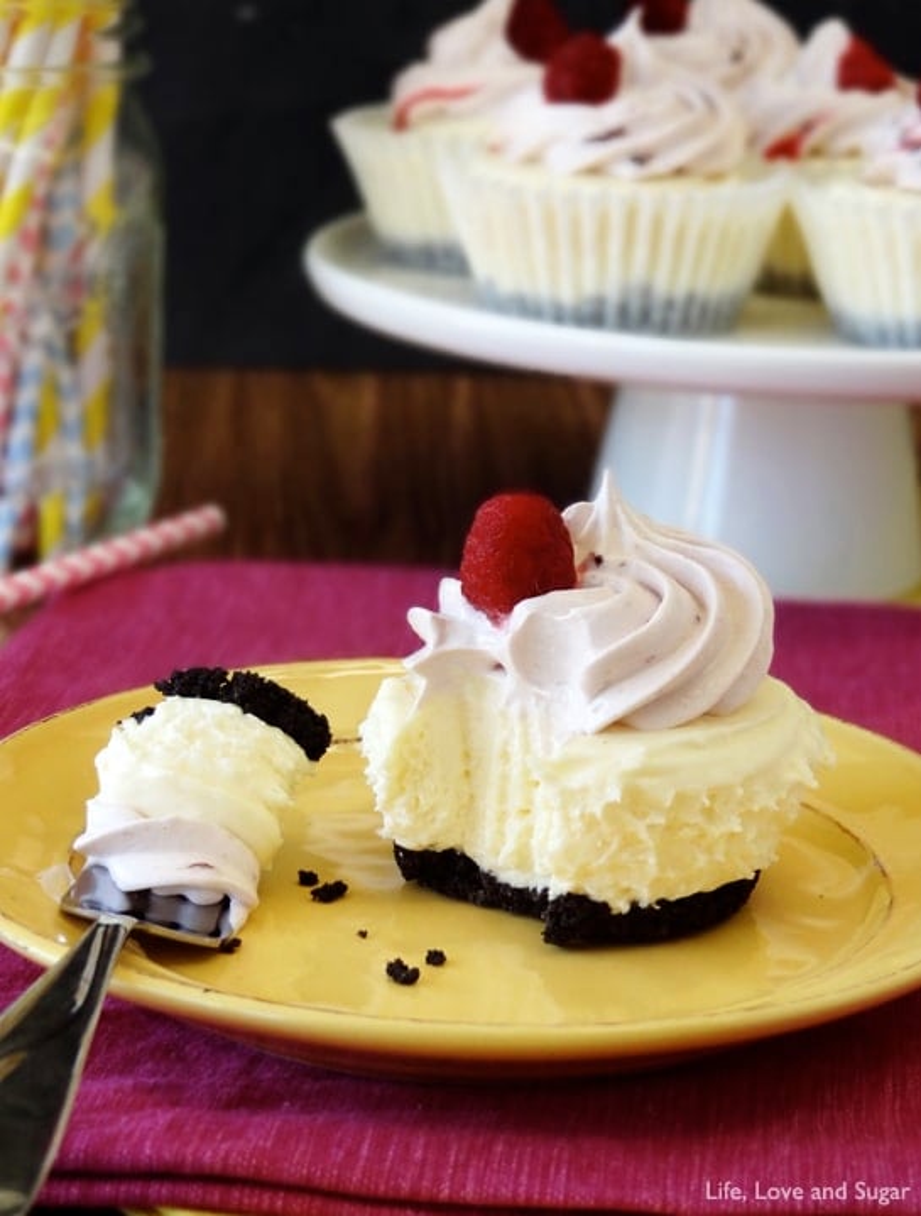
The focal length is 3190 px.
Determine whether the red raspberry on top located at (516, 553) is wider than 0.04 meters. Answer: no
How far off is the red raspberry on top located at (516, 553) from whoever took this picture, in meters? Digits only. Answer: 0.481
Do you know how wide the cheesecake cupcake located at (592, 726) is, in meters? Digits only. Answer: 0.071
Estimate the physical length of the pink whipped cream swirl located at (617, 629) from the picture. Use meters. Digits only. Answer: 0.056
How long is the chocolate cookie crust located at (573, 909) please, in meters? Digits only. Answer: 0.049
